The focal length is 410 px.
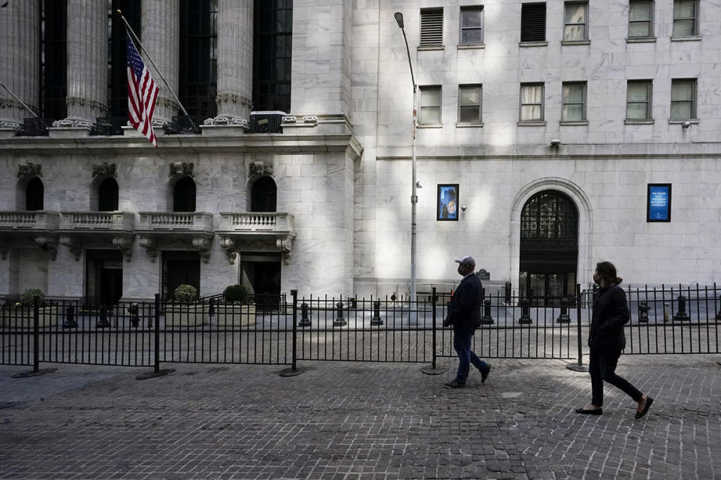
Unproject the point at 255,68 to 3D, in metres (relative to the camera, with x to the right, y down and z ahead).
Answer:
(-6.18, -10.12, 24.30)

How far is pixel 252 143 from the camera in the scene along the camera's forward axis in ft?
68.6

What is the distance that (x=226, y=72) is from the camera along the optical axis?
21.8m

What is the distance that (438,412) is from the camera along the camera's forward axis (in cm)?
614

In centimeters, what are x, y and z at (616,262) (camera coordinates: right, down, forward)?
(1289, 116, 2078)

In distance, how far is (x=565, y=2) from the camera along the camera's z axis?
69.4 feet

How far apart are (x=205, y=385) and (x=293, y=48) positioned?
60.6 feet

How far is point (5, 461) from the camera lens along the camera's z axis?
4867mm

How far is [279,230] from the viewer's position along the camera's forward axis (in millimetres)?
20031

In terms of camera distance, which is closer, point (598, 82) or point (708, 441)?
point (708, 441)

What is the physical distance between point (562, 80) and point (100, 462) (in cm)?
2375

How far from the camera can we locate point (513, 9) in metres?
21.5

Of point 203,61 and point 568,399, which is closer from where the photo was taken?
point 568,399

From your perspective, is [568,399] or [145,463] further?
[568,399]

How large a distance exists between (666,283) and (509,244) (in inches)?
305

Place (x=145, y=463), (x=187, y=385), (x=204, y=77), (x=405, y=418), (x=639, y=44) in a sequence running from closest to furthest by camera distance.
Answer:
(x=145, y=463), (x=405, y=418), (x=187, y=385), (x=639, y=44), (x=204, y=77)

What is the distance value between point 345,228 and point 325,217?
113cm

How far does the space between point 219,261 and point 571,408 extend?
1830cm

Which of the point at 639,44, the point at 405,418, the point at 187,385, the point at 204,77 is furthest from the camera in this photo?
the point at 204,77

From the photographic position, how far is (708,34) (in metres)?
20.3

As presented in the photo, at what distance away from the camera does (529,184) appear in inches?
844

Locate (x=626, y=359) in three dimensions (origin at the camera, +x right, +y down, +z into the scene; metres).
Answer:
(6.08, 2.74, 9.41)

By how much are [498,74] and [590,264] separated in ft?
35.7
